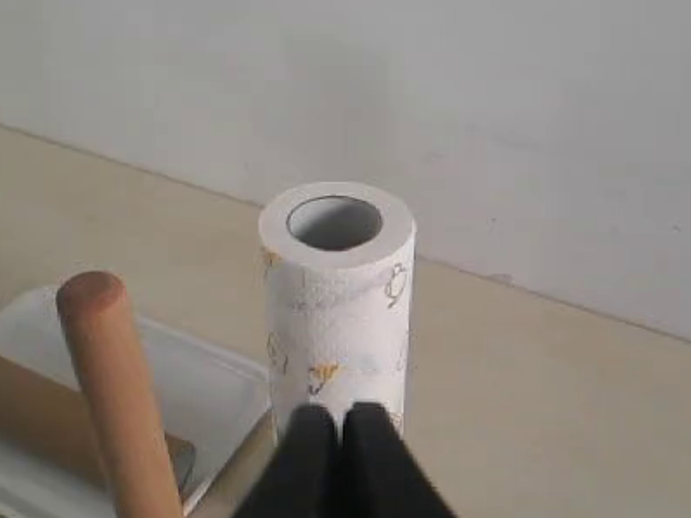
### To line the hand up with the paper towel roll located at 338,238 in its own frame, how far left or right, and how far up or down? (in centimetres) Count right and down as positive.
0.1, 9.4

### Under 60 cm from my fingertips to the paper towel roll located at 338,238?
Yes

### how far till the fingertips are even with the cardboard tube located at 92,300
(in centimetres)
17.5

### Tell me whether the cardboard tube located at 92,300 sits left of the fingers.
Yes

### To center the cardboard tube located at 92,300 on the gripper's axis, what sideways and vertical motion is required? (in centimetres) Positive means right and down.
-8.7, 5.4

